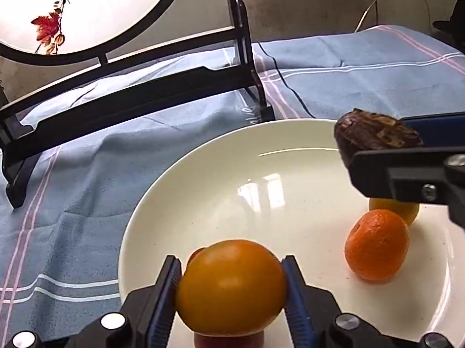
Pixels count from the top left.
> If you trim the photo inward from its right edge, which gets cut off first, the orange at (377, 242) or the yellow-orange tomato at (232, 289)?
the orange
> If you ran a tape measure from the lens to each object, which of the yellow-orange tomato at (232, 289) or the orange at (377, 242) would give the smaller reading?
the yellow-orange tomato
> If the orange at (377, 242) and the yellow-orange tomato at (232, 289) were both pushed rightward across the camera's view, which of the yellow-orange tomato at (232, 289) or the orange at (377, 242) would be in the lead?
the orange
